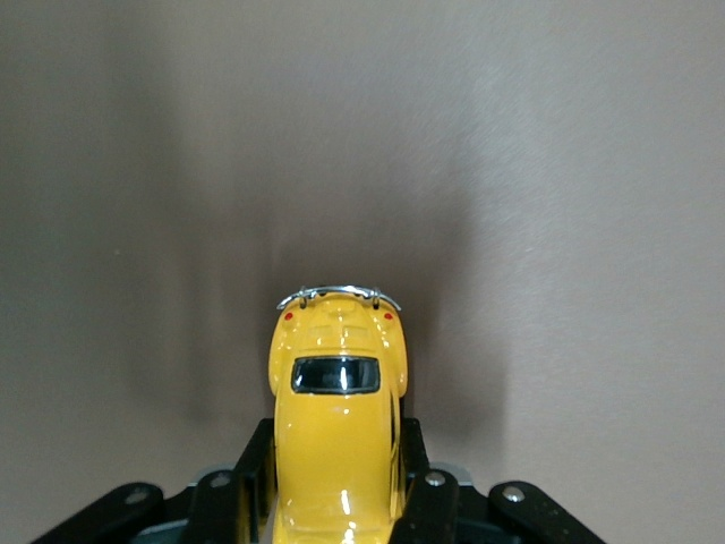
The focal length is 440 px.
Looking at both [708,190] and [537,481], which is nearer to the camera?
[708,190]

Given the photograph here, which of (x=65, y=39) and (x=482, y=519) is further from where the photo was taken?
(x=65, y=39)

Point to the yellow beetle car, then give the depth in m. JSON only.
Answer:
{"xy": [339, 442], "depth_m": 0.125}

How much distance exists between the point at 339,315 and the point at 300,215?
0.134 ft

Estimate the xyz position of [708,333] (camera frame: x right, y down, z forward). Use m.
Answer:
(0.117, 0.019, 0.149)

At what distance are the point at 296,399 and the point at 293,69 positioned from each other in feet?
0.350

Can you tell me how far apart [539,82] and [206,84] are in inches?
4.37

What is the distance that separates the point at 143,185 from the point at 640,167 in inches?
6.72

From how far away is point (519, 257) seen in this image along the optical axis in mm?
150

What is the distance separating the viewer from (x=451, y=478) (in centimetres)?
11.7

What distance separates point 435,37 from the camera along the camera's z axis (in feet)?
0.462

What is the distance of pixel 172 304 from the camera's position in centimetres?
16.4

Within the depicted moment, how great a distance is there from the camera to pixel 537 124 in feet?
0.468

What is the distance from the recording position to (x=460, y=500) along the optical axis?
114 millimetres

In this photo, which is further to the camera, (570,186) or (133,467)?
(133,467)

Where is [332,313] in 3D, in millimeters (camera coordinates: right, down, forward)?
(-10, 11, 136)

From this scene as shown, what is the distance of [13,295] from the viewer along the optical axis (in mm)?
169

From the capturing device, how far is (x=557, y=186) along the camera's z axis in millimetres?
145
